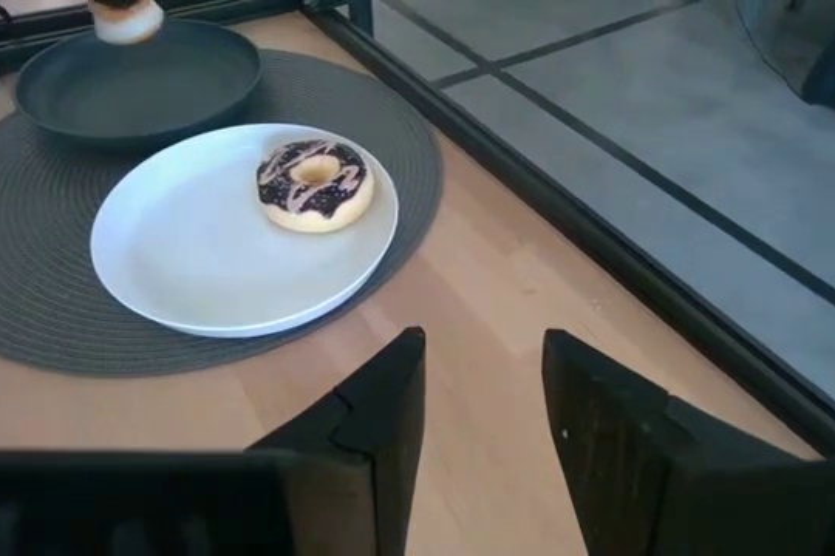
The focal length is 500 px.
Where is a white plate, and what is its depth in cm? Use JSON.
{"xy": [194, 264], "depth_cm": 32.4}
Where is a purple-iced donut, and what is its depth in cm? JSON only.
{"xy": [314, 183], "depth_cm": 34.6}
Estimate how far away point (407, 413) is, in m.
0.078
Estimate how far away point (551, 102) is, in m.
2.184
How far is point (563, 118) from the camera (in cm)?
210.8
